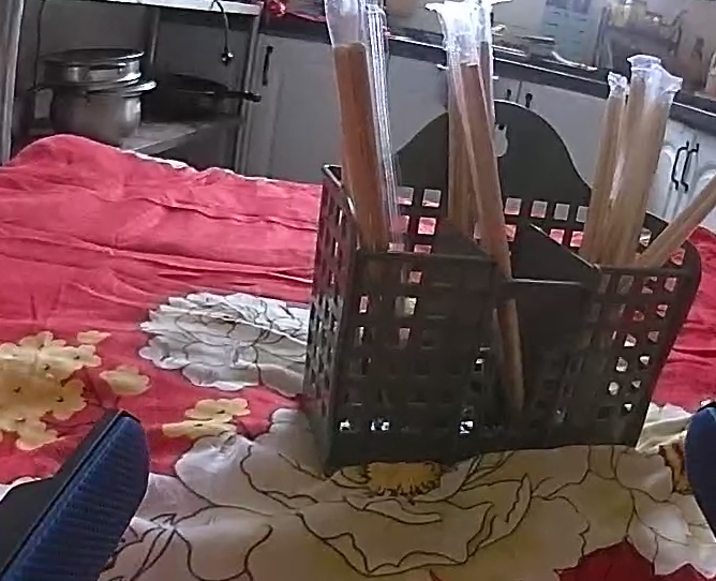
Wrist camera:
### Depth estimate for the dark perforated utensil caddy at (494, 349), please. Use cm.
28.2

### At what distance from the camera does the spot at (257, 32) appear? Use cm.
192.3

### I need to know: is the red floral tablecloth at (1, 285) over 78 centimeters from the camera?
Nope.

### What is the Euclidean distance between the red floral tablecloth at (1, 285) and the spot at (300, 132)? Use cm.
175.8

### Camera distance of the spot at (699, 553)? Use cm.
25.0

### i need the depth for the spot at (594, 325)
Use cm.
28.8

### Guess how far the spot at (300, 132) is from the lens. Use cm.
205.4

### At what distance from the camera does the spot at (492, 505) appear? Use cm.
26.2

